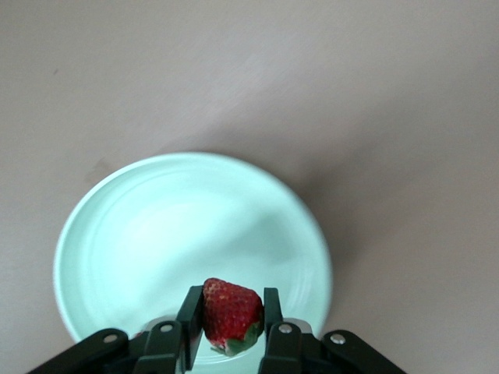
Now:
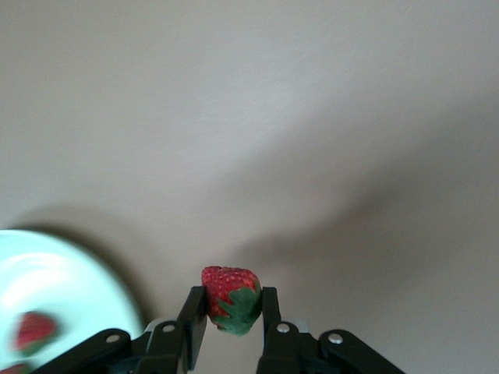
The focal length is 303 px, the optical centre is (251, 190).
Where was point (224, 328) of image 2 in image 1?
moved
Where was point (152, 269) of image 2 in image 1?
[317, 194]
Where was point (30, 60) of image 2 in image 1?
out of view
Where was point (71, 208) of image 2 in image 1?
[222, 132]
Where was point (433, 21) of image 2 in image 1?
out of view
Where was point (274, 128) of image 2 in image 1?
[461, 26]
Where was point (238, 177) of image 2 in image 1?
[420, 82]
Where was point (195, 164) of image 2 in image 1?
[373, 70]
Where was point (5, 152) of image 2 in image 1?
[140, 68]
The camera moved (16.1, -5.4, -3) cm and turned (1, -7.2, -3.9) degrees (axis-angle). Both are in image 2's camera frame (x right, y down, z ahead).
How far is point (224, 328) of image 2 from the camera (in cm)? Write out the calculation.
Match in image 1: it moved, so can't triangulate
Depth by eye: about 14.9 cm
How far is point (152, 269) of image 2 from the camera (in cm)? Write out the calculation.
Match in image 1: (317, 194)
Lens distortion: small
With the camera's turn undone = (317, 194) rotated by (-1, 7.2, 3.9) degrees = (358, 206)
Disparity in x = 358 - 152 = 206 px
Pixels from centre = 358 - 251 = 107 px
Depth = (focal length * move right - pixels from centre * move ahead) / disparity = (303 * 16.1 - 107 * (-3)) / 206 = (4878.3 - (-321)) / 206 = 5199.3 / 206 = 25.2 cm
